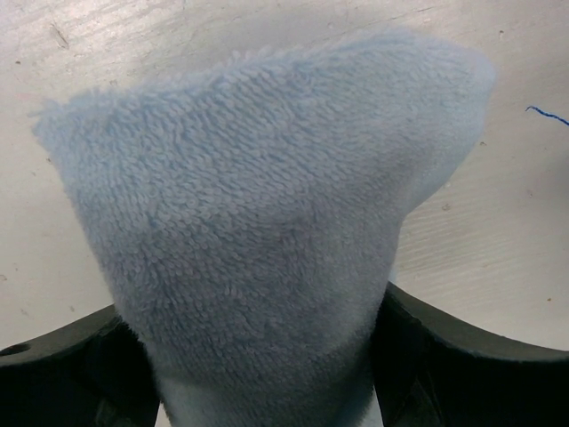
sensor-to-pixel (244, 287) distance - 9.4cm
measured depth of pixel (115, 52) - 11.1cm
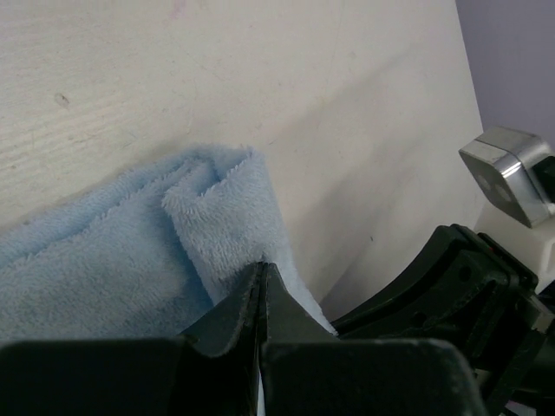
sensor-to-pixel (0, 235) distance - 11.7cm
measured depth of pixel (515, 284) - 15.6cm
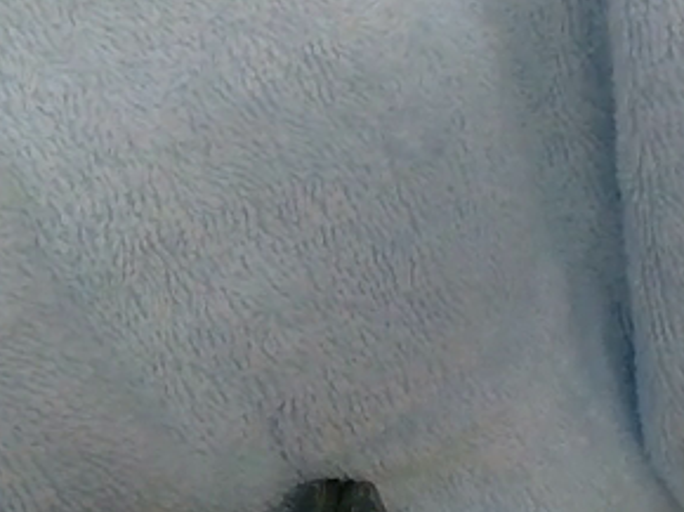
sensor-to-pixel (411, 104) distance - 15.0cm
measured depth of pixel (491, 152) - 15.8cm
